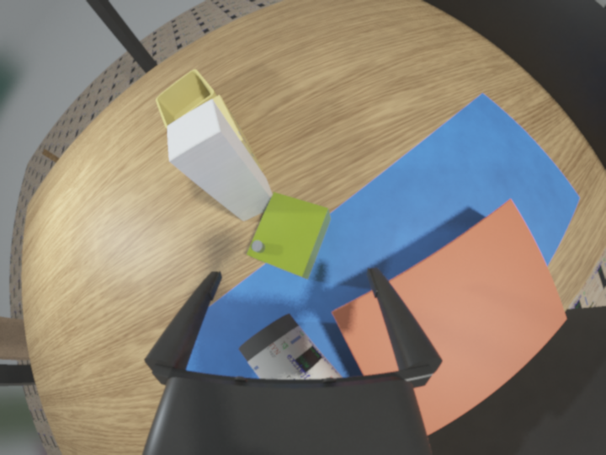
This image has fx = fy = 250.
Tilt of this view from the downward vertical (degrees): 20
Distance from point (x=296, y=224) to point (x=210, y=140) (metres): 0.12
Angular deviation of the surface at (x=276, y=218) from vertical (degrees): 90
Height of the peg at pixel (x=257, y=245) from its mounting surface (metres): 0.01
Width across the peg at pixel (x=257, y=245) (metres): 0.01
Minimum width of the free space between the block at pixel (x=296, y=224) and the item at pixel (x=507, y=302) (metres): 0.04
